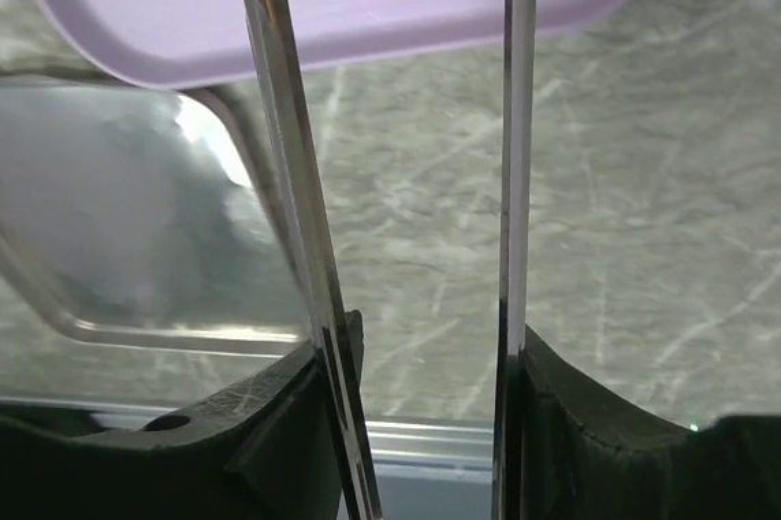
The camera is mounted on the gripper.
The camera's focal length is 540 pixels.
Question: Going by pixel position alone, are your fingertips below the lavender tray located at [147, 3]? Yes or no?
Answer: Yes.

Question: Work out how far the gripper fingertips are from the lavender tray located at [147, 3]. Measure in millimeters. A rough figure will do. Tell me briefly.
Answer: Estimated at 169 mm.

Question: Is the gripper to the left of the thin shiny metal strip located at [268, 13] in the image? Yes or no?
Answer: No

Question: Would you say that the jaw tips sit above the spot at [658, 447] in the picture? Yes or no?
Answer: Yes.

